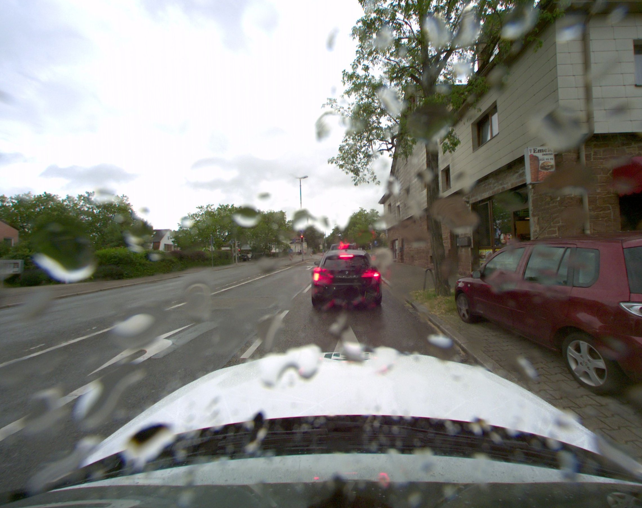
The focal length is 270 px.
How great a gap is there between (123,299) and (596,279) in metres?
12.3

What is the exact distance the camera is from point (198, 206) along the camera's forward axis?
188ft

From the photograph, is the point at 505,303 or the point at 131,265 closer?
the point at 505,303

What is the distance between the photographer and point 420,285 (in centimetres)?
950

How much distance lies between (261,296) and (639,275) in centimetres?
877

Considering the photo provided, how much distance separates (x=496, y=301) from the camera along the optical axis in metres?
3.91

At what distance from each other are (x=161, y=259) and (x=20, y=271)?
741 centimetres

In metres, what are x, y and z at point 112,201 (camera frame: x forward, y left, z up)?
(57.38, 40.76, 10.37)

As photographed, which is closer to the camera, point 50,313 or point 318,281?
point 318,281

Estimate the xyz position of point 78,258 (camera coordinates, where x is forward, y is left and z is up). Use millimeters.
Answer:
(19466, 15890, -282)

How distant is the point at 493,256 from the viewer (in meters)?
4.02

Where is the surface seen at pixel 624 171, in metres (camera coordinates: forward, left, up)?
(5.73, -7.04, 1.88)

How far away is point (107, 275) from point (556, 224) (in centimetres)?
2295

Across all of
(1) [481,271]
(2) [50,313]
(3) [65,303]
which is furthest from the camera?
(3) [65,303]

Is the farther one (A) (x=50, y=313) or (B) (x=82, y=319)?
(A) (x=50, y=313)

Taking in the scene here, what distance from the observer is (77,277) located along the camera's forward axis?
18.9 metres

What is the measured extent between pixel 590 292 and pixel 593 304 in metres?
0.11

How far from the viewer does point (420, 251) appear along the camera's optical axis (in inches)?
668

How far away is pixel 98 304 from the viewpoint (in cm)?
956

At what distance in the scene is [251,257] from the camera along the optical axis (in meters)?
59.9

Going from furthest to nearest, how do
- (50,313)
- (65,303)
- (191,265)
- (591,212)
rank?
(191,265)
(65,303)
(50,313)
(591,212)

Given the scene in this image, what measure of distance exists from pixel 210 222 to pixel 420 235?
4555cm

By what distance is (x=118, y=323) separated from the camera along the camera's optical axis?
6.39 m
